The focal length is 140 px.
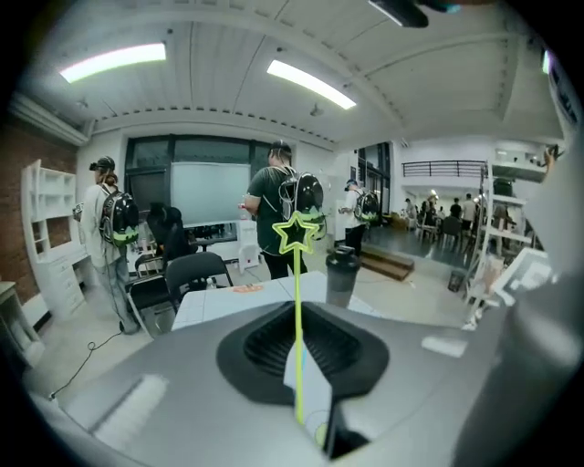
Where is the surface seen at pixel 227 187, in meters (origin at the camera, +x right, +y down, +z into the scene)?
(-1.341, -0.910, 2.515)

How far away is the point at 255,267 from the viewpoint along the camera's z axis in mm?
2462

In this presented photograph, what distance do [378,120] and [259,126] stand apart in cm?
228.5

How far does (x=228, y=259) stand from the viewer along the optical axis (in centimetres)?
247.2

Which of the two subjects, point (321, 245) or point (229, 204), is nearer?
point (229, 204)

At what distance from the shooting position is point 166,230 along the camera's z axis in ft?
3.622

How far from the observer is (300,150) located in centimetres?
287.1

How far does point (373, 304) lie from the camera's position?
1493 millimetres

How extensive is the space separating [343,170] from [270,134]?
7.630ft

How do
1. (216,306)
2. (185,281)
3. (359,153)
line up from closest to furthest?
(216,306)
(185,281)
(359,153)

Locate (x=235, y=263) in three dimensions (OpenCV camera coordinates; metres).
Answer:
(-1.166, 0.598, 2.564)

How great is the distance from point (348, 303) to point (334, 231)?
10.058 feet

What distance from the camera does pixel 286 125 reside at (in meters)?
2.468

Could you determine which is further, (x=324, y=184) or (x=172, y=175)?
(x=324, y=184)

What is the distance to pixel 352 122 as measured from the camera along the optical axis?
2.197 meters

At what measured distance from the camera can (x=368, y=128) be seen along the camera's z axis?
230.1cm

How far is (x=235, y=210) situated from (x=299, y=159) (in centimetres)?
180.7
